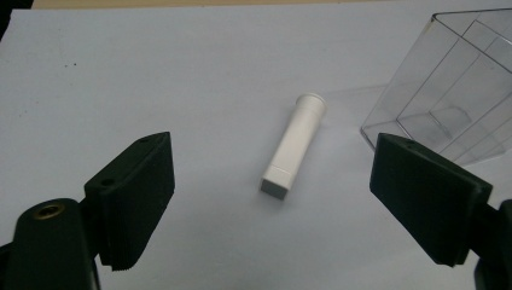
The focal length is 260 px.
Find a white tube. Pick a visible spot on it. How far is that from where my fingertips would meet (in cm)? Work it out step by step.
Where the fingertips would meet: pixel (278, 162), depth ≈ 11.4 cm
White tube: pixel (294, 144), depth ≈ 18.6 cm
Ahead = object depth − fingertip depth = 18.6 − 11.4 = 7.2 cm
Right of the fingertips ≈ 1.7 cm
Down from the fingertips ≈ -0.8 cm
Straight-line distance = √(ahead² + right² + down²) = √(7.2² + 1.7² + (-0.8)²) = 7.4 cm
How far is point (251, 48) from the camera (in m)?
0.290
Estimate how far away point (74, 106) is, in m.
0.213
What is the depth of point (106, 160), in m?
0.186
